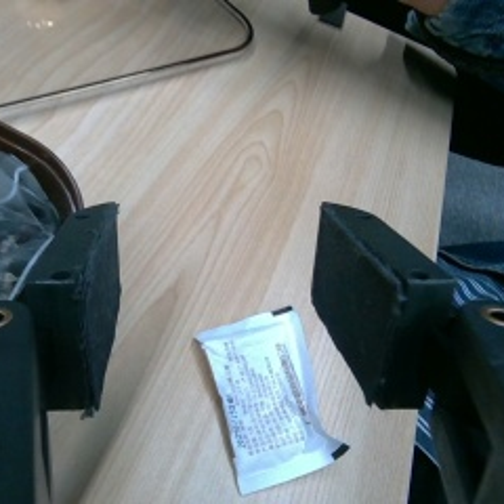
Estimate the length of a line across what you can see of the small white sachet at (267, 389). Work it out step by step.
True span ≈ 6.5 cm
Edges: (246, 320), (296, 477)
Span in the image = √((296 − 246)² + (477 − 320)²) = 165 px
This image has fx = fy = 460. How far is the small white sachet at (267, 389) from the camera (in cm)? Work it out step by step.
Distance from the camera = focal length × true span ÷ span in the image = 460 × 6.5 ÷ 165 = 18.1 cm
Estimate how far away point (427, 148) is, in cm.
31.6
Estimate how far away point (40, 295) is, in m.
0.077
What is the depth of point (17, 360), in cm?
6.5
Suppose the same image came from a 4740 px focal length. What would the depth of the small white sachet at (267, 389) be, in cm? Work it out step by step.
Distance from the camera = focal length × true span ÷ span in the image = 4740 × 6.5 ÷ 165 = 186.7 cm
